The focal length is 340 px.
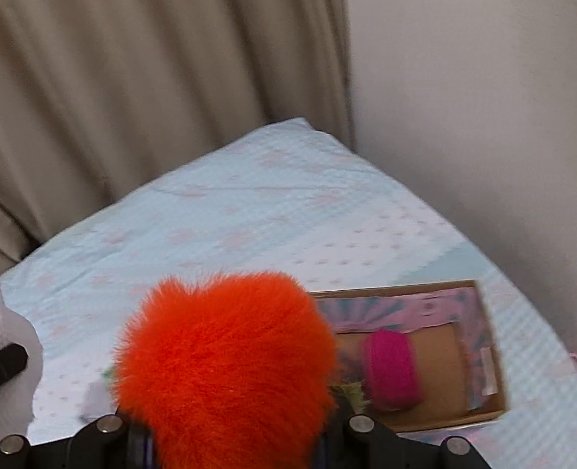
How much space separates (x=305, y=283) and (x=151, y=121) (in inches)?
23.24

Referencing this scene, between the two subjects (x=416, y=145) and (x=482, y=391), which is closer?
(x=482, y=391)

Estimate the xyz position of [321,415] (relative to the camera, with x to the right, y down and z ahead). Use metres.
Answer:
(0.011, 0.050, 0.084)

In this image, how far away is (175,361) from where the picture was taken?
0.084 meters

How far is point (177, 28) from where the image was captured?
0.662m

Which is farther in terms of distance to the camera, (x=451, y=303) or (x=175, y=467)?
(x=451, y=303)

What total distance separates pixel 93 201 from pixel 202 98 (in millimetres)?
427

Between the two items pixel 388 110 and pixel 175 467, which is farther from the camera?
pixel 388 110

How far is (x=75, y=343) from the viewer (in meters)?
0.514

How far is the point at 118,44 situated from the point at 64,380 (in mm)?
729

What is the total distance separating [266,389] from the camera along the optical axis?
0.267ft

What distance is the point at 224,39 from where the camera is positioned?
72.6cm

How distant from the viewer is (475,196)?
25.09 inches

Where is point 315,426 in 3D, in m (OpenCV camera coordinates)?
(0.009, 0.052, 0.081)

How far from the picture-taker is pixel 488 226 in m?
0.629

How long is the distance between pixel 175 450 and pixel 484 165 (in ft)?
2.264

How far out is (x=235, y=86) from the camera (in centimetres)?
83.2

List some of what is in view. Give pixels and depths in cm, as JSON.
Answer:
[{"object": "pink soft roll", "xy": [392, 369], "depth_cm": 35.9}, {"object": "fuzzy orange plush toy", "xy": [226, 383], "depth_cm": 7.9}, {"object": "cardboard box", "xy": [475, 405], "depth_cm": 32.0}]
